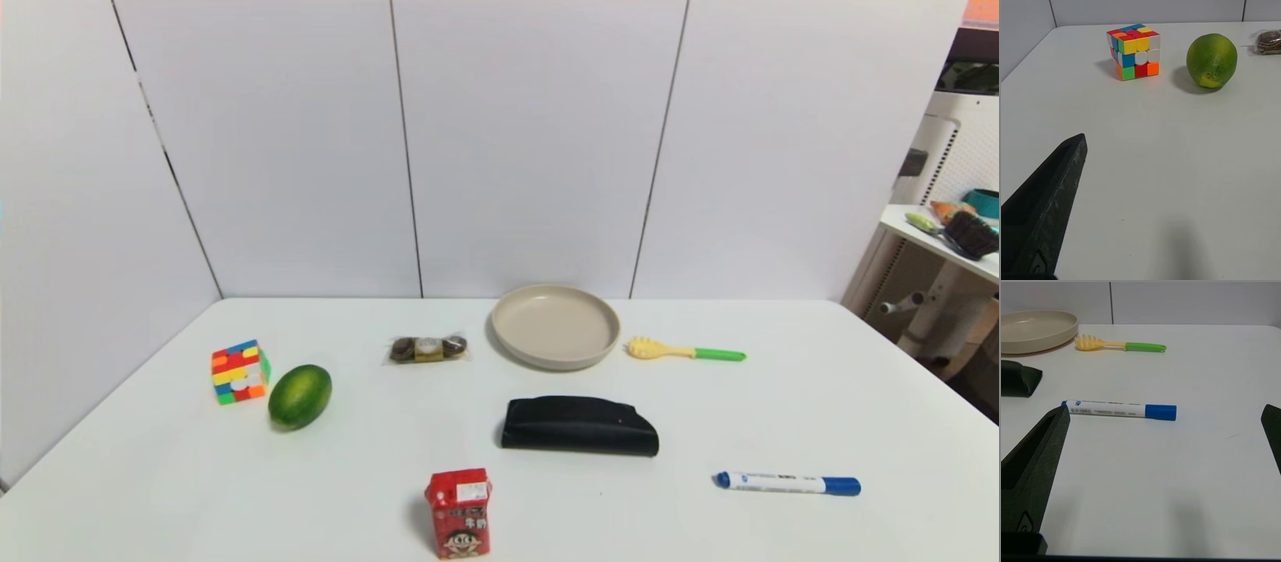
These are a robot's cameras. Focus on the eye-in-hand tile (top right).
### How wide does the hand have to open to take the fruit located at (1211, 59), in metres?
0.063

